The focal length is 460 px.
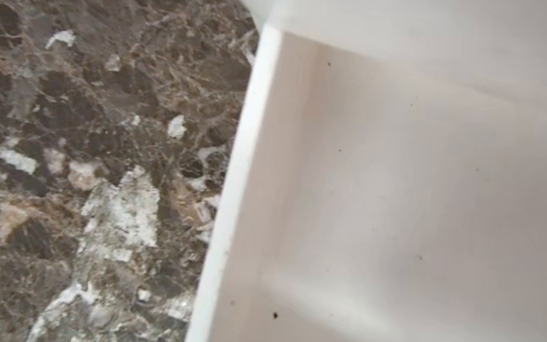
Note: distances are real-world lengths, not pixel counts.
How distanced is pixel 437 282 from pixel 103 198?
5.47 inches

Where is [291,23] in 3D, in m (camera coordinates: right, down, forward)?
(0.005, -0.032, 0.108)

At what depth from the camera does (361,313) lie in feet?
0.565

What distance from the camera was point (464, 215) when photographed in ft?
0.560

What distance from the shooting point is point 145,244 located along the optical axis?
0.192m

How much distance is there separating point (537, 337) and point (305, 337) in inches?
3.50

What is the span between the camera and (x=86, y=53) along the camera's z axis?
0.667 feet

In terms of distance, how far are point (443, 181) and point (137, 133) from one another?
0.415ft

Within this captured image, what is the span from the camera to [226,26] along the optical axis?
19.7cm

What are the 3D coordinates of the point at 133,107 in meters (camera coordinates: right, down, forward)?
(-0.057, -0.025, 0.199)

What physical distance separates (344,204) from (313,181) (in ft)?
0.048

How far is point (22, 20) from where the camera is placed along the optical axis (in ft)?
0.684

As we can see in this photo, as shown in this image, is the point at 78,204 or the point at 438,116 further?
the point at 78,204

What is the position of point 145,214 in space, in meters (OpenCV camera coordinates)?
(-0.052, 0.017, 0.193)

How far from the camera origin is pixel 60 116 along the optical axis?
0.663ft

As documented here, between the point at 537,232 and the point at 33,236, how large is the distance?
20.3 centimetres

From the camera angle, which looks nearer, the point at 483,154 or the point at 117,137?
the point at 483,154

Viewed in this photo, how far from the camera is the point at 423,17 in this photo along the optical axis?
0.082 m

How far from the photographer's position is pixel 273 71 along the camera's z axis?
0.115m

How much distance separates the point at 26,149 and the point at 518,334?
21.1 centimetres

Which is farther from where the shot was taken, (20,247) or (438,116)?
(20,247)
